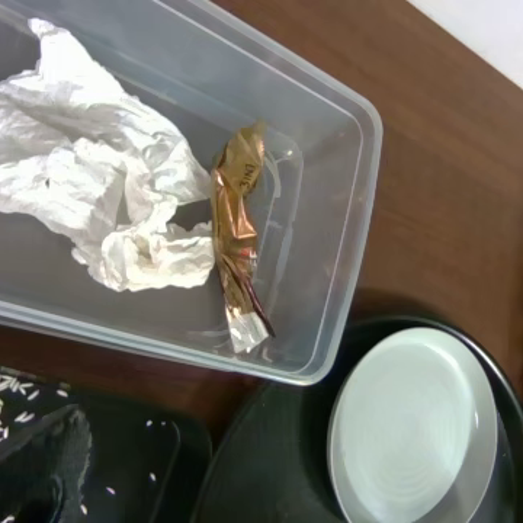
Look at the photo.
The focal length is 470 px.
how far should the hand go to the side and up or down to be in front of the white tissue at (69, 147)
14.2cm to the left; 1.5cm up
How far does the hand need to go straight ahead to be even with the gold wrapper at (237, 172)?
25.2cm
Where is the gold wrapper left-right relative to the gripper fingers, and how far?
6.0cm to the left
Forward distance along the approach axis, fingertips to the white tissue at (69, 147)?
19.3cm
